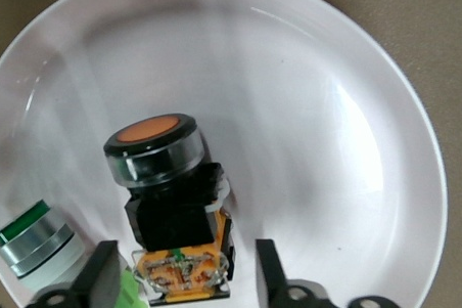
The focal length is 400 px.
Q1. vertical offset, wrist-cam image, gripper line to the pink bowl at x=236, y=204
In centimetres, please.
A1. No pink bowl visible.

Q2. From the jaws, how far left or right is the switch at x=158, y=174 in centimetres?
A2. 0.7 left

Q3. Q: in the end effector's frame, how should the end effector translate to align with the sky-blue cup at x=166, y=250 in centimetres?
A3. Not in the image.

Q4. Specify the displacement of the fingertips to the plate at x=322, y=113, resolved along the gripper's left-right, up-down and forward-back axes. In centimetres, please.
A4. 5.3 right, 6.1 up, 0.6 back

